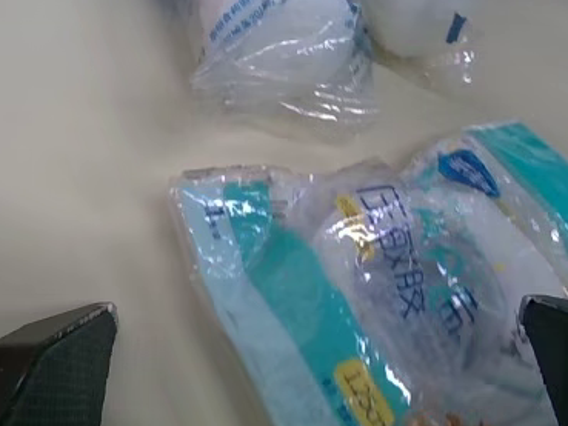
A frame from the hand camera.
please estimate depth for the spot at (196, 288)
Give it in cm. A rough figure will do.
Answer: 10
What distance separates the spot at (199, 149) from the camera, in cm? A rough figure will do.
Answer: 13
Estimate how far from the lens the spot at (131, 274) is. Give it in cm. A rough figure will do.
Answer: 11
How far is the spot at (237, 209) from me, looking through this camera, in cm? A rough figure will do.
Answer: 11
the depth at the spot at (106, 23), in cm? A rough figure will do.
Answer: 14
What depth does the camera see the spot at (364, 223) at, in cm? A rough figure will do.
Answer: 11
